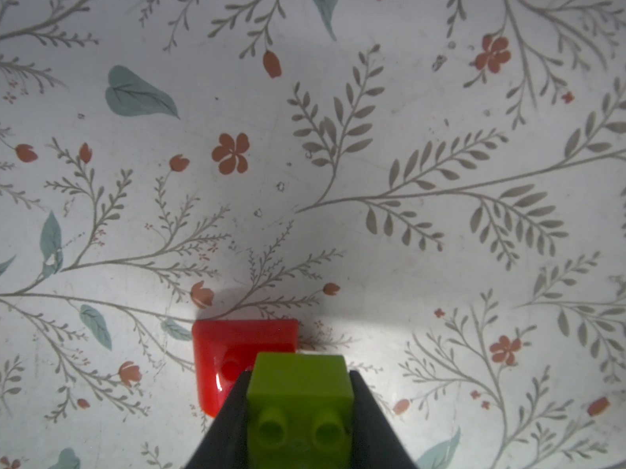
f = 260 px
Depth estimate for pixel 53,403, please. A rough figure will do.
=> about 13 centimeters
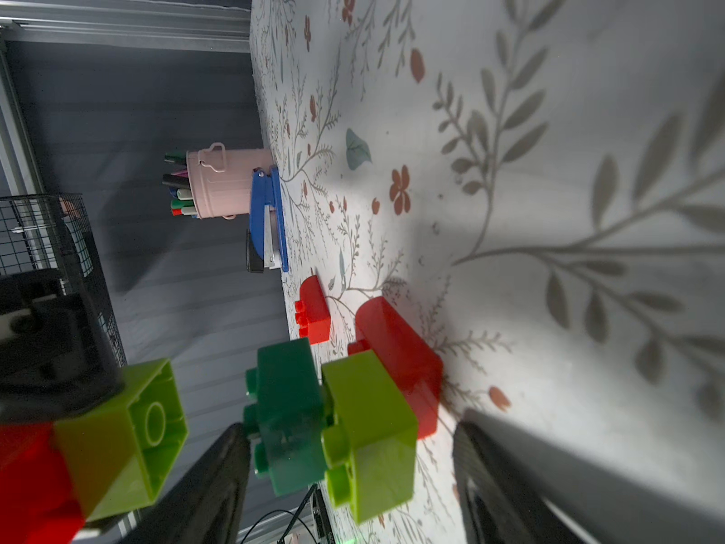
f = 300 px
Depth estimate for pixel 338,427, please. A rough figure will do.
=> about 8 centimeters
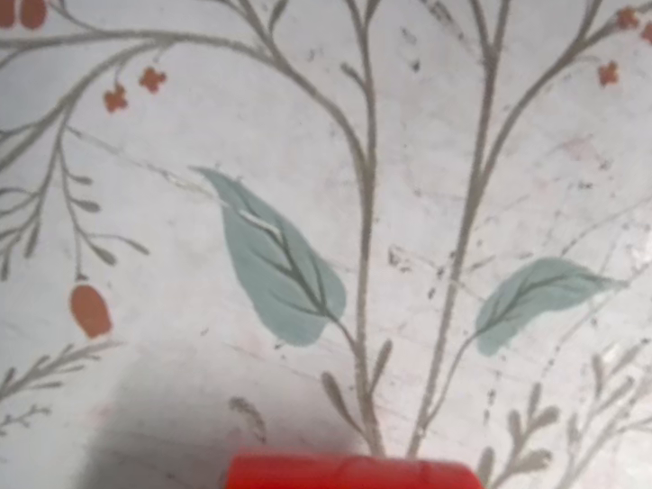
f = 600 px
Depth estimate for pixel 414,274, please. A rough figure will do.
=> about 10 centimeters
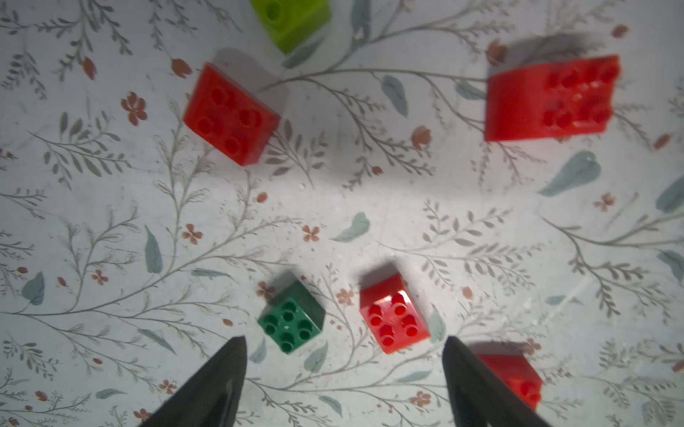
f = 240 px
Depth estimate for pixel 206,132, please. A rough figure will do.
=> about 12 centimeters
